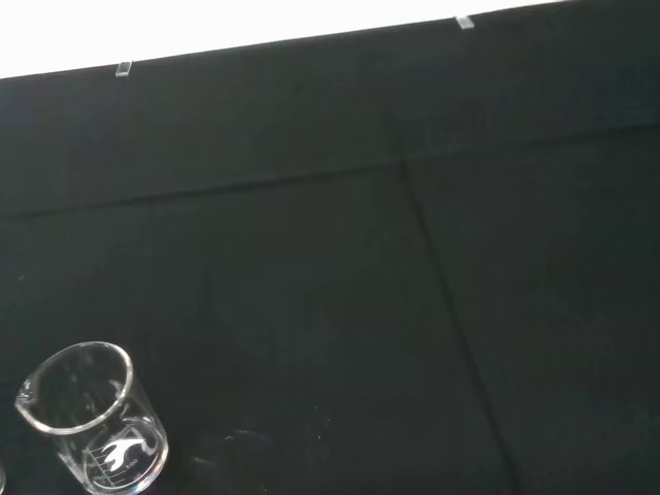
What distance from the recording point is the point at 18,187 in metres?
0.714

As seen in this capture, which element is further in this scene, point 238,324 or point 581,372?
point 238,324

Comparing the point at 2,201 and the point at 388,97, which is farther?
the point at 388,97

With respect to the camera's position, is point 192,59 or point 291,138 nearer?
point 291,138

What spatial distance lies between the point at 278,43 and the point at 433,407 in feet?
2.053

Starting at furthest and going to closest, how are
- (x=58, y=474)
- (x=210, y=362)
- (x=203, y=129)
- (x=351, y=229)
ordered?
(x=203, y=129)
(x=351, y=229)
(x=210, y=362)
(x=58, y=474)

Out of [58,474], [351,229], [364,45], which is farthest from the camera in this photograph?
[364,45]

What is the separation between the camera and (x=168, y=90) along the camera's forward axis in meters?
0.842

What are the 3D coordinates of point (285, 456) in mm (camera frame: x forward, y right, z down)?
(449, -34, 147)

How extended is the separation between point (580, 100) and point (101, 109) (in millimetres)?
591

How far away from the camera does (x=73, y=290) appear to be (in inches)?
23.17

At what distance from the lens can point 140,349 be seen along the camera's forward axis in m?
0.531

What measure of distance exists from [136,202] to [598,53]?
0.598 m

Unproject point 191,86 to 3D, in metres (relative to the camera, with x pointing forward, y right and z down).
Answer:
(0.845, -0.188, -0.218)

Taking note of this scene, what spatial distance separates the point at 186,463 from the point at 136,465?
39 millimetres

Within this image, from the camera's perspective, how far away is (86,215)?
66.6 cm

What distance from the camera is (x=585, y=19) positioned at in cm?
87.8

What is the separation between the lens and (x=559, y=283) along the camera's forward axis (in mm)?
542

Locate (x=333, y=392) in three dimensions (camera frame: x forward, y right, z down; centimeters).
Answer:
(48.3, 0.1, 11.0)

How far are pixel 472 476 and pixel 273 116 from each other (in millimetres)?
499

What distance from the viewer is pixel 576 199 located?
0.615 meters

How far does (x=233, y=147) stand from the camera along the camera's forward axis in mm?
733

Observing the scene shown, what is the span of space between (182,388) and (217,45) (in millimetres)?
606
